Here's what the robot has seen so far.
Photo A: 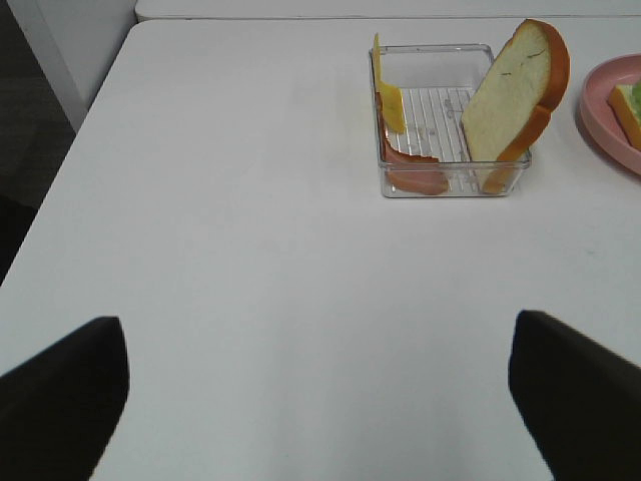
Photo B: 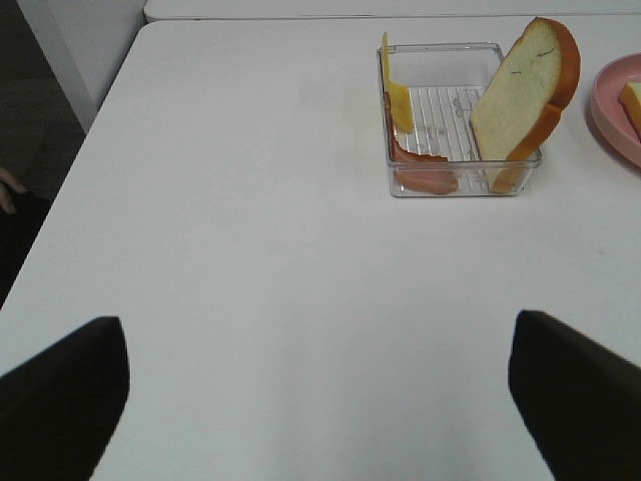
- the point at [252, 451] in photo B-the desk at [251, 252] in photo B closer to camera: point at [252, 451] in photo B
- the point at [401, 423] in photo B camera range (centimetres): 33.9
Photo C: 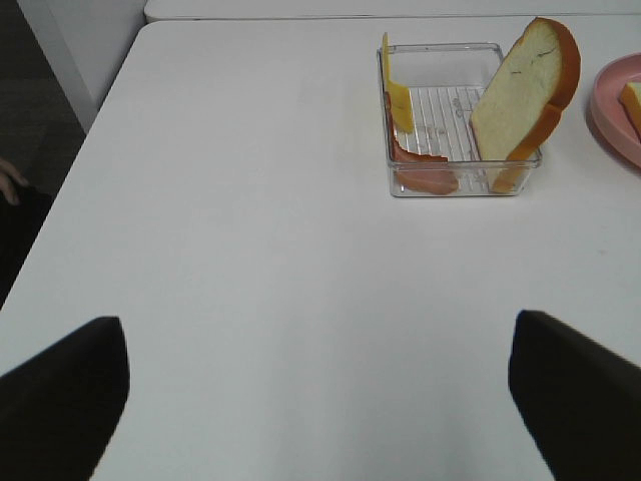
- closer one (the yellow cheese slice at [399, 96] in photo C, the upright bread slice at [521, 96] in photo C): upright bread slice
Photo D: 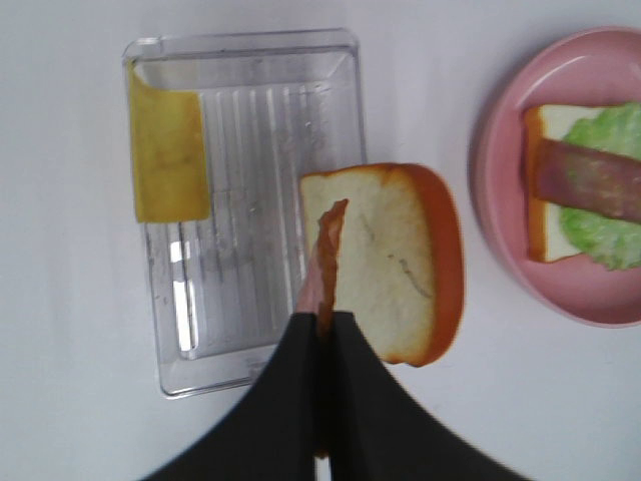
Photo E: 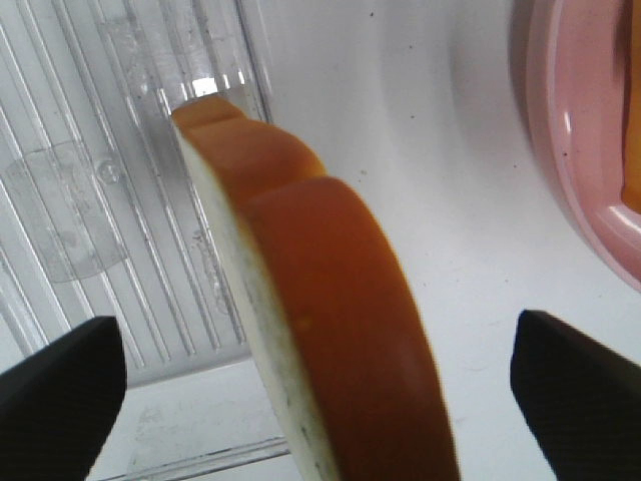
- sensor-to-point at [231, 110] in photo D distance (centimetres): 32.7
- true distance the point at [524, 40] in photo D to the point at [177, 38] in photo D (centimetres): 24.6
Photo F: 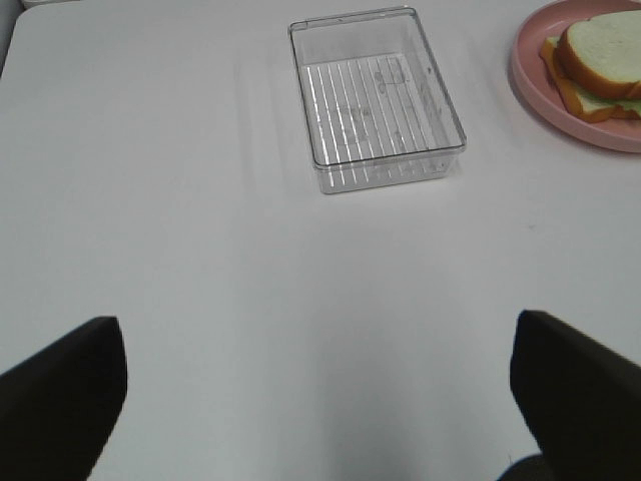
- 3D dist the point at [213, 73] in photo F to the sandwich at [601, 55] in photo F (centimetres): 38.2
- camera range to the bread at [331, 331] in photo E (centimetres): 6.6
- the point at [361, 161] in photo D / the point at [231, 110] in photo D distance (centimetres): 9.4
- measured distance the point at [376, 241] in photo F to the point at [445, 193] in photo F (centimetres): 8.1
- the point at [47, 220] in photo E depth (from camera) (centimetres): 18.8
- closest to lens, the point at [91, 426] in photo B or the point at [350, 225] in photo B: point at [91, 426] in photo B
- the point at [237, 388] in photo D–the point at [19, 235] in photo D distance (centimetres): 16.6
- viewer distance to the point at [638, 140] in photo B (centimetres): 50.6
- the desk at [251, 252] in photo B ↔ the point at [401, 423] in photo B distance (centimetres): 18.6
